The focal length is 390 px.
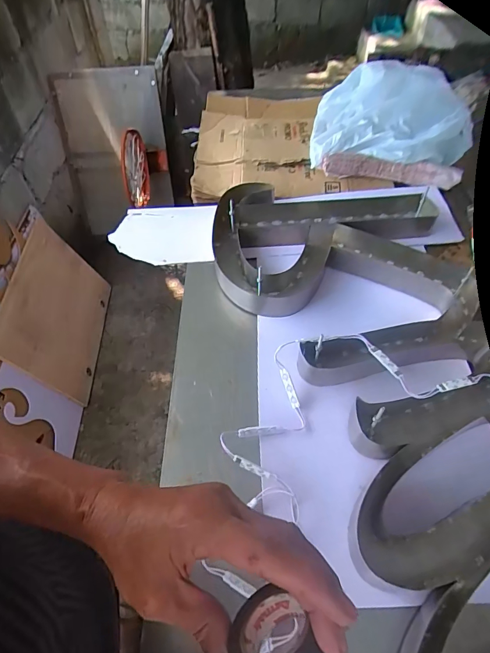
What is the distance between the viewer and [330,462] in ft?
1.74

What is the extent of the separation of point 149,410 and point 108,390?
17.9cm

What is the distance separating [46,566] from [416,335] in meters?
0.59

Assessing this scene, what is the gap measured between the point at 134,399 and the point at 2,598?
123.4 cm

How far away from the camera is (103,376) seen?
1496 mm

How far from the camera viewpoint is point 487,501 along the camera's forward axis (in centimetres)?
49.9

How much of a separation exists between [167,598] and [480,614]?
1.288 feet

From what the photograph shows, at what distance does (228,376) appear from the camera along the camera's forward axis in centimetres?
61.4

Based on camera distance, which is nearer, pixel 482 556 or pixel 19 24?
pixel 482 556

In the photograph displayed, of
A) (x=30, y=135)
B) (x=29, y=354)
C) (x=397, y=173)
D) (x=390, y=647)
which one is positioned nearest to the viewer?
(x=390, y=647)

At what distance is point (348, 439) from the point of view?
1.792ft

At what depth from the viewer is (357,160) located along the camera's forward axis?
2.889 ft

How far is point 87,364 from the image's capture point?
1518mm

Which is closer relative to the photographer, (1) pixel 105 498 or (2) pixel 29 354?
(1) pixel 105 498

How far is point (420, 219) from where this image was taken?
76.2 cm

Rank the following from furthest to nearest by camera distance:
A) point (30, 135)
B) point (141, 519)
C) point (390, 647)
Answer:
1. point (30, 135)
2. point (390, 647)
3. point (141, 519)

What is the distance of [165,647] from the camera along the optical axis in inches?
16.40

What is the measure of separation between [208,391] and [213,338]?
0.345ft

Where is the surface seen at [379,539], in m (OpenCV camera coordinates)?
(0.158, 0.250, 0.460)

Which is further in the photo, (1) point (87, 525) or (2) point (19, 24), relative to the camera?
(2) point (19, 24)

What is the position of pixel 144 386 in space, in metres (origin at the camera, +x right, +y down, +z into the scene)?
(-0.380, 0.225, 1.475)

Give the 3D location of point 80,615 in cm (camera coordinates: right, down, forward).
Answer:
(-12.4, 21.8, 29.5)

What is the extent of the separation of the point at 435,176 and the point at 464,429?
1.991 feet
